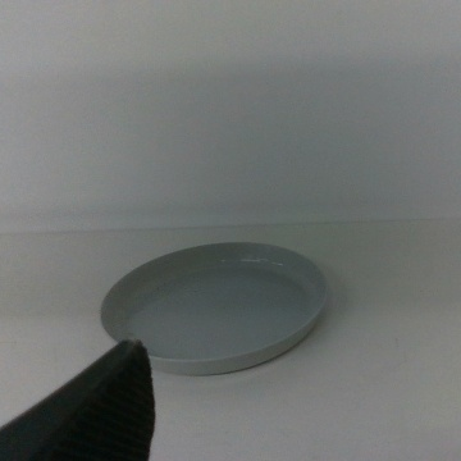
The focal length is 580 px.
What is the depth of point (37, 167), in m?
0.648
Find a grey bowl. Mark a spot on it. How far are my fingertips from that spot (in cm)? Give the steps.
Where the fingertips would meet: pixel (329, 383), depth ≈ 11.9 cm
Grey bowl: pixel (218, 307), depth ≈ 49.3 cm
Forward = object depth − fingertip depth = 49.3 − 11.9 = 37.4 cm
Right of the fingertips ≈ -7.4 cm
Down from the fingertips ≈ 3.6 cm
Total distance = √(forward² + right² + down²) = √(37.4² + (-7.4)² + 3.6²) = 38.3 cm
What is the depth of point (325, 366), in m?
0.422
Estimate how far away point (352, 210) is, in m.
0.659
